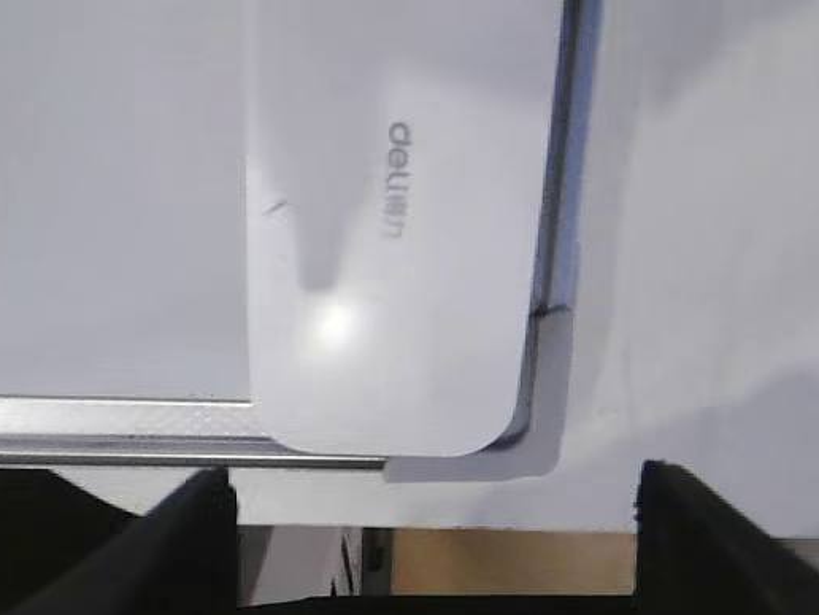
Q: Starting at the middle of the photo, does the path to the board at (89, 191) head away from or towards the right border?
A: away from
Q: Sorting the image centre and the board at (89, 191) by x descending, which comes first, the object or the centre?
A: the centre
